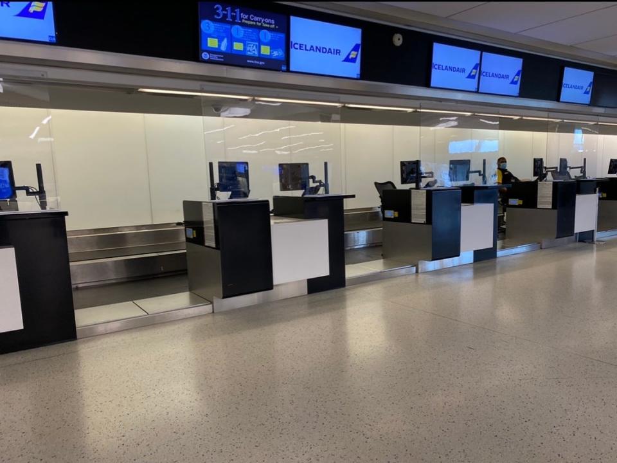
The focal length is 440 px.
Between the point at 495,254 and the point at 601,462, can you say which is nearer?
the point at 601,462

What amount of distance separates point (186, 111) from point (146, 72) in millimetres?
2497

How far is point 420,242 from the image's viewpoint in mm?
5855

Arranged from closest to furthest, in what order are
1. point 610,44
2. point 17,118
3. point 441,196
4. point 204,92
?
point 17,118
point 204,92
point 441,196
point 610,44

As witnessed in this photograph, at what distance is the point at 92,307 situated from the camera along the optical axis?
457cm

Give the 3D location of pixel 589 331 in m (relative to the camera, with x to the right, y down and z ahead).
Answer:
(2.24, 0.80, 3.51)

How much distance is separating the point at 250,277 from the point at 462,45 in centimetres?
451

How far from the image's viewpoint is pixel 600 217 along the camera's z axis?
9.02 meters

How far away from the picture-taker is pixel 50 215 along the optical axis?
11.3 feet

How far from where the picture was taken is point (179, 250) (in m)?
6.66

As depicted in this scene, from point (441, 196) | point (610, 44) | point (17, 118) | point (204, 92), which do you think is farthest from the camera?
point (610, 44)

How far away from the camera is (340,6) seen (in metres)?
5.04

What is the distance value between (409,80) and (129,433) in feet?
17.3

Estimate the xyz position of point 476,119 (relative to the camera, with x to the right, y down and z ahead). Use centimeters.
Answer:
(262, -175, 685)

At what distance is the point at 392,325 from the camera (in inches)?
149

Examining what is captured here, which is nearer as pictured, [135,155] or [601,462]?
[601,462]

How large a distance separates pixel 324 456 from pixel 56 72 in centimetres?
378

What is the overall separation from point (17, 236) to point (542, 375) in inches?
151

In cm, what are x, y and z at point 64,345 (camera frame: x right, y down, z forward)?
(-197, 92, 354)

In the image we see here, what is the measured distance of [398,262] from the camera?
6.09m

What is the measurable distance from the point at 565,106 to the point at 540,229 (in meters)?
2.40

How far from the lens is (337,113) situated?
225 inches

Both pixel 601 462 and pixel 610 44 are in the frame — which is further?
pixel 610 44
